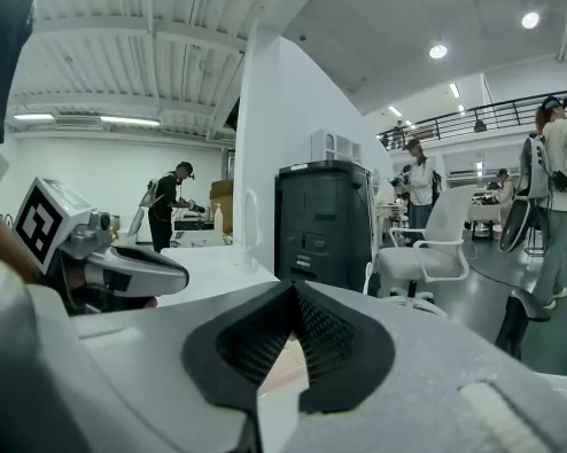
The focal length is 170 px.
quick q: point [154, 171] farther from cam than point [399, 275]?
A) Yes
B) No
Answer: A
Tell which is farther away: point [344, 103] or point [324, 200].
A) point [344, 103]
B) point [324, 200]
Answer: A
Depth estimate for point [201, 156], please.
A) 3452.2 cm
B) 784.2 cm
C) 373.8 cm
D) 1645.4 cm
Answer: C
Find the distance between point [156, 278] and the camera.
A) 14.8 cm
B) 26.7 cm
C) 4.6 cm
D) 8.2 cm
Answer: A
Depth to point [157, 278], please.
A) 14.9 cm
B) 7.5 cm
Answer: A
